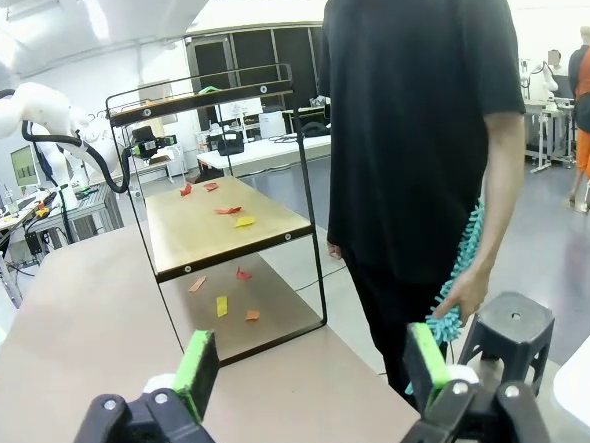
**Question:** Can you tell how far the surface at column 351, row 321 is from the camera in centimetres?
**Answer:** Estimated at 167.9 cm.

**Question:** Given the surface at column 541, row 194 and the surface at column 389, row 64, return the one closer to the camera.
**Answer:** The surface at column 389, row 64 is nearer.

**Question:** What's the depth to the surface at column 121, row 9 in centimetres?
**Answer:** It's 325.7 cm away.

**Question:** i need the depth for the surface at column 143, row 376
Measure in centimetres.
**Answer:** 47.4 cm, roughly.

**Question:** Let me know the depth of the surface at column 474, row 268. Measure in centimetres.
**Answer:** The camera is 54.1 cm from the surface at column 474, row 268.

**Question:** What's the depth to the surface at column 380, row 311 in centimetres?
**Answer:** The depth is 78.2 cm.

